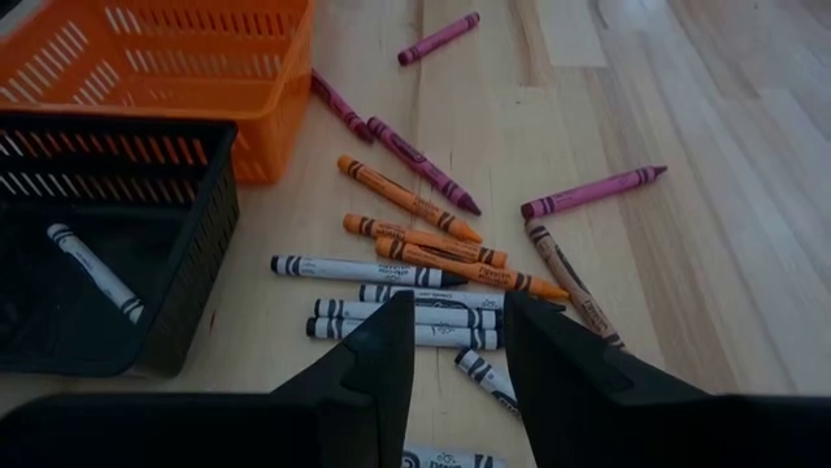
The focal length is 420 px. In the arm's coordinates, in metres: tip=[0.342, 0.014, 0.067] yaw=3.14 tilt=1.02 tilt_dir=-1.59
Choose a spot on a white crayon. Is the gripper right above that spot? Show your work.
White crayon: at (443, 337)
Going straight down, the gripper lands at: (443, 397)
Error right in the image ≈ 0.000 m
Error up in the image ≈ 0.023 m
Image right, in the arm's axes = (cos(yaw), sin(yaw)) = (cos(3.14), sin(3.14)) = (-1.000, 0.002)
Image up, in the arm's axes = (-sin(yaw), cos(yaw)) = (-0.002, -1.000)
Move = error right × image right + error up × image up = 0.000 × (-1.000, 0.002) + 0.023 × (-0.002, -1.000) = (0.000, -0.023) m
Goal = tip + move = (0.342, 0.014) + (0.000, -0.023) = (0.342, -0.009) m
Distance to move = √(0.000² + (-0.023)²) = 0.023 m
Lined up (within 0.02 m)? 0.023 ≥ 0.02, so no
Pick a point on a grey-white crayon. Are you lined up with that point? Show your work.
Grey-white crayon: at (330, 307)
Going straight down, the gripper lands at: (443, 397)
Error right in the image ≈ -0.049 m
Error up in the image ≈ 0.036 m
Image right, in the arm's axes = (cos(yaw), sin(yaw)) = (cos(3.14), sin(3.14)) = (-1.000, 0.002)
Image up, in the arm's axes = (-sin(yaw), cos(yaw)) = (-0.002, -1.000)
Move = error right × image right + error up × image up = -0.049 × (-1.000, 0.002) + 0.036 × (-0.002, -1.000) = (0.049, -0.036) m
Goal = tip + move = (0.342, 0.014) + (0.049, -0.036) = (0.391, -0.022) m
Distance to move = √(0.049² + (-0.036)²) = 0.061 m
Lined up (within 0.02 m)? 0.061 ≥ 0.02, so no
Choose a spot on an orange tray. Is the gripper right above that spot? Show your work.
Orange tray: at (186, 59)
Going straight down, the gripper lands at: (443, 397)
Error right in the image ≈ -0.163 m
Error up in the image ≈ 0.208 m
Image right, in the arm's axes = (cos(yaw), sin(yaw)) = (cos(3.14), sin(3.14)) = (-1.000, 0.002)
Image up, in the arm's axes = (-sin(yaw), cos(yaw)) = (-0.002, -1.000)
Move = error right × image right + error up × image up = -0.163 × (-1.000, 0.002) + 0.208 × (-0.002, -1.000) = (0.163, -0.208) m
Goal = tip + move = (0.342, 0.014) + (0.163, -0.208) = (0.505, -0.194) m
Distance to move = √(0.163² + (-0.208)²) = 0.264 m
Lined up (within 0.02 m)? 0.264 ≥ 0.02, so no
